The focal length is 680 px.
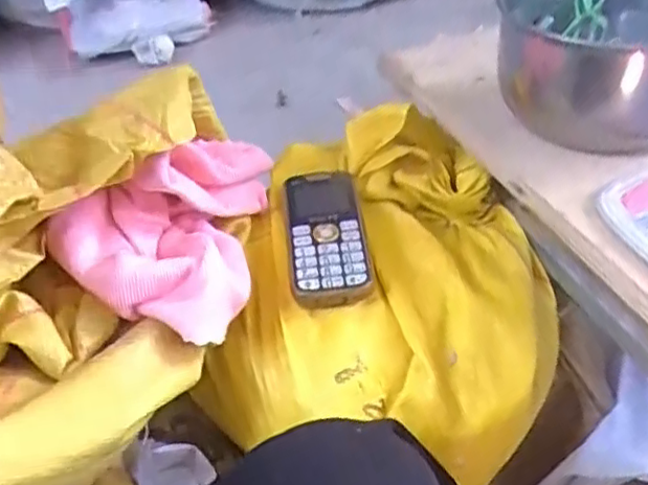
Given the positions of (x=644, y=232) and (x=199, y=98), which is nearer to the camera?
(x=644, y=232)

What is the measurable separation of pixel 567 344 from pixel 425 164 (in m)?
0.196

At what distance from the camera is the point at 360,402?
0.450m

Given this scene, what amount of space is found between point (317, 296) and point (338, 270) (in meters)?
0.028

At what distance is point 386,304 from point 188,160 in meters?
0.180

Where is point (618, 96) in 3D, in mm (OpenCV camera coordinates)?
(210, -104, 486)

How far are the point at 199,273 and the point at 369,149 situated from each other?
0.212 m

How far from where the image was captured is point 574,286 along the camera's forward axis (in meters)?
0.536

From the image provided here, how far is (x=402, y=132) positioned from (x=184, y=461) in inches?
12.74

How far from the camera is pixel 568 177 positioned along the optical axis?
48.3 centimetres

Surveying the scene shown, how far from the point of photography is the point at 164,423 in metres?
0.507

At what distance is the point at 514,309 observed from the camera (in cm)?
50.3

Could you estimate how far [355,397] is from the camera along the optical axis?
453 mm

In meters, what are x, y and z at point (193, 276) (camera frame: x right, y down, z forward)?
(-0.086, 0.022, 0.449)

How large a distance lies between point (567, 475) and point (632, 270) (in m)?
0.212

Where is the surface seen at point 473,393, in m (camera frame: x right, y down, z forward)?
(0.101, 0.102, 0.462)

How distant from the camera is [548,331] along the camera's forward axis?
50.1 cm

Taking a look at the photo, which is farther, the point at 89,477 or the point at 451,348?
the point at 451,348

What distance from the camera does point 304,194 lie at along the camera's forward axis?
56.7cm

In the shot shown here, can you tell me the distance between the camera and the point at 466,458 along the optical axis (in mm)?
464

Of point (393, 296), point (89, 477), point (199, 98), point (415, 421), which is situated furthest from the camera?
point (199, 98)

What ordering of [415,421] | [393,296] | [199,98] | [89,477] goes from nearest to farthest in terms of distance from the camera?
[89,477], [415,421], [393,296], [199,98]
